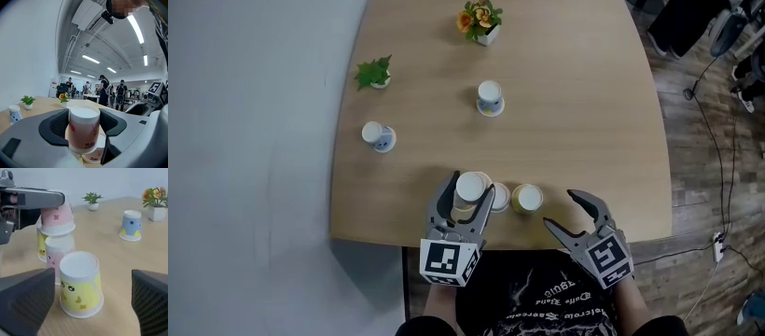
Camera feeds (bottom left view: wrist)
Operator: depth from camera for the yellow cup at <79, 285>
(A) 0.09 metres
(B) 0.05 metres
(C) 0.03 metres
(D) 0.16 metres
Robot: D
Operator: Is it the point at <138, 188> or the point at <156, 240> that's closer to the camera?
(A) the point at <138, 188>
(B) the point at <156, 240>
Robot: B
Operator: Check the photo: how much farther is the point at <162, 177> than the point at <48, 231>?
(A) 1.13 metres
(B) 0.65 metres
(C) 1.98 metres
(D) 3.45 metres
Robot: A
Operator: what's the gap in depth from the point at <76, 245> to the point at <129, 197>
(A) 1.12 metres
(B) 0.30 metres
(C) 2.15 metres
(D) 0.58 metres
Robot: D
